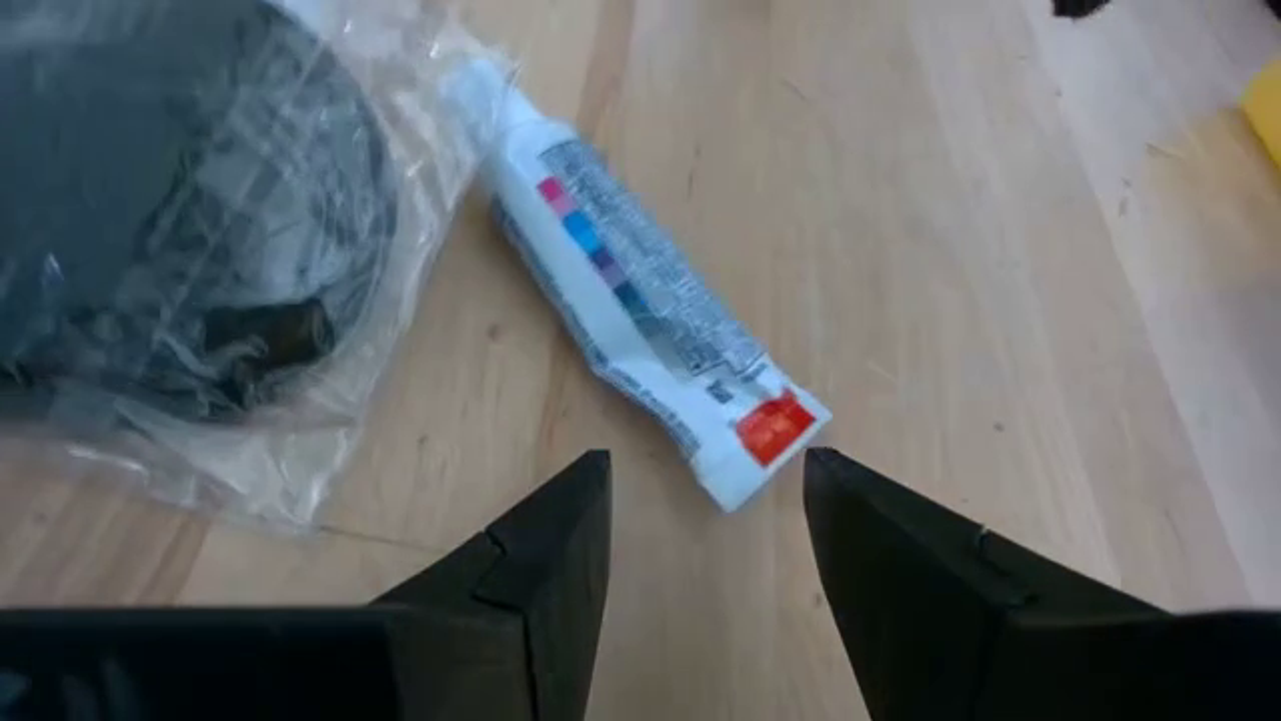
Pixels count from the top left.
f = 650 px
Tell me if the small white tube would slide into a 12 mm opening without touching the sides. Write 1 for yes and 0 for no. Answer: 0
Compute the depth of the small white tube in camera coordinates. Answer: Maybe 123 mm.
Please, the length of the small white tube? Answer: Around 87 mm, longest side.
